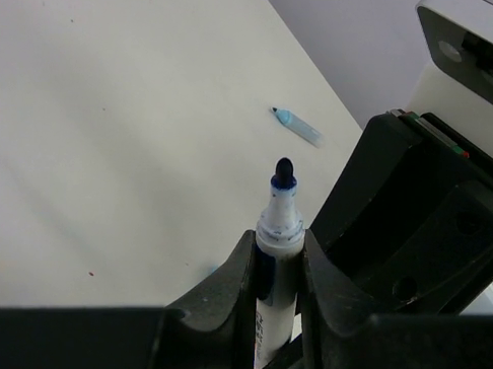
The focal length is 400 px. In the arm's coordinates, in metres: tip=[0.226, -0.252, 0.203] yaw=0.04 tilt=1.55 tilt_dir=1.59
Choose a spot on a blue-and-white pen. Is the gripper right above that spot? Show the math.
Blue-and-white pen: pixel (287, 117)
Where the gripper would land: (85, 351)
Offset right in the image ≈ 0.171 m
Offset up in the image ≈ 0.345 m
Image right, in the arm's axes = (cos(yaw), sin(yaw)) = (cos(0.04), sin(0.04)) = (0.999, 0.040)
Image up, in the arm's axes = (-sin(yaw), cos(yaw)) = (-0.040, 0.999)
Move = offset right × image right + offset up × image up = 0.171 × (0.999, 0.040) + 0.345 × (-0.040, 0.999) = (0.157, 0.351) m
Target = tip + move = (0.226, -0.252) + (0.157, 0.351) = (0.383, 0.099) m
Distance to move = √(0.157² + 0.351²) = 0.385 m
Lined up (within 0.02 m)? 0.385 ≥ 0.02, so no
